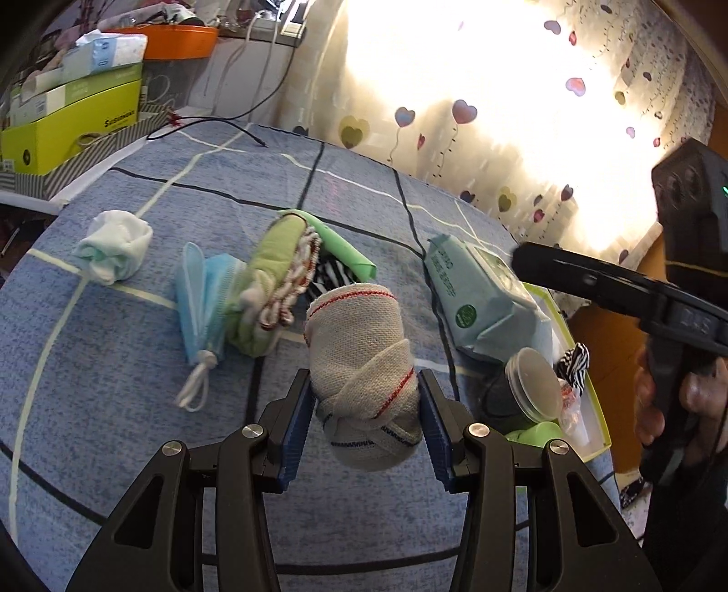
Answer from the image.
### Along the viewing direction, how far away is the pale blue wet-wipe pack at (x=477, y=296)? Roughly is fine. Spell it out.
two hundred fifty-four millimetres

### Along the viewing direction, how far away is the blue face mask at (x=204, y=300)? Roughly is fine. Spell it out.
one hundred fifty-three millimetres

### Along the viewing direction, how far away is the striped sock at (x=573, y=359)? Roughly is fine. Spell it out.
two hundred ninety-five millimetres

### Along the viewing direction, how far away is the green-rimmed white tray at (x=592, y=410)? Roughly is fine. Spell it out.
two hundred seventy-six millimetres

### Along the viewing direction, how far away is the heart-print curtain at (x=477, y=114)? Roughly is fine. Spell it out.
five hundred twenty-three millimetres

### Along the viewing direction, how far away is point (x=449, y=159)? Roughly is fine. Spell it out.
six hundred twenty-six millimetres

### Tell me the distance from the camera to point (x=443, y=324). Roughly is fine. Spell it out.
two hundred seventy-eight millimetres

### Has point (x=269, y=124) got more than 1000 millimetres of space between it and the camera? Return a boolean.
false

